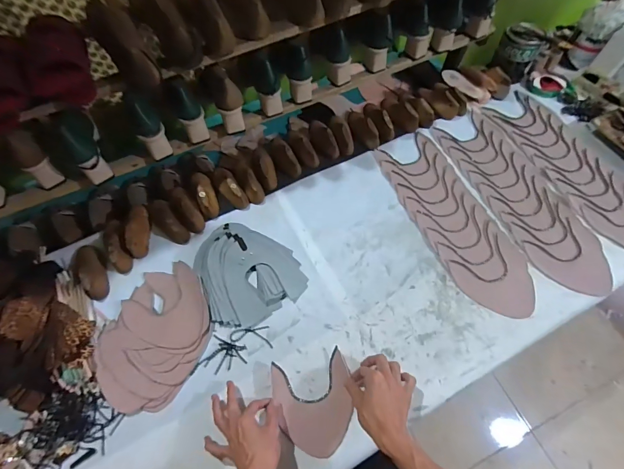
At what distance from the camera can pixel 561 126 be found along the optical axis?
3.039ft

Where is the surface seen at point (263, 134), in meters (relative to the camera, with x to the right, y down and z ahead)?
(-0.165, -0.336, 1.143)

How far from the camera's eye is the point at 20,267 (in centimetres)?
79.6

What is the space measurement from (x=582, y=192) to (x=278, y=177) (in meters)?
0.749

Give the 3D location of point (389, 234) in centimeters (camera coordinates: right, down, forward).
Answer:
(18.1, -0.1, 79.6)

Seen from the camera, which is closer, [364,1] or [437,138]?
[364,1]

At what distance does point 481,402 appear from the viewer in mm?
1318

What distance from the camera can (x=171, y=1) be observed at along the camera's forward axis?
60.0 centimetres

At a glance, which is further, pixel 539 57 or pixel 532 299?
pixel 539 57

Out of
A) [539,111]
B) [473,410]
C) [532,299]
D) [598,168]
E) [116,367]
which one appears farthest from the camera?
[473,410]

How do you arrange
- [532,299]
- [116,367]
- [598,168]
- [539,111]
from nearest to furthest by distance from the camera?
[116,367]
[532,299]
[598,168]
[539,111]

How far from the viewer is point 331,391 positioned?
0.630 m

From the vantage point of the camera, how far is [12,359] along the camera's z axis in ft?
1.989

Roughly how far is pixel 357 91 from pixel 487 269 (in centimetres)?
77.0

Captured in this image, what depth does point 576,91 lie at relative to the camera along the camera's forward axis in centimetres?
97.7

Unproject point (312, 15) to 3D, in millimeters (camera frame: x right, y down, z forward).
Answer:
(0, -424, 657)

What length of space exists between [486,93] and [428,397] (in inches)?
33.41

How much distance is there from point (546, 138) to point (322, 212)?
0.643 m

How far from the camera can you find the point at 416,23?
2.848 feet

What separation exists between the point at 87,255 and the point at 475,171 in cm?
95.3

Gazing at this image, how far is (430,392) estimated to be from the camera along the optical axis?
0.631 meters

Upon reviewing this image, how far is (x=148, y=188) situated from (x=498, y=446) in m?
1.511

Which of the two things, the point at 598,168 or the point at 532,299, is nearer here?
the point at 532,299
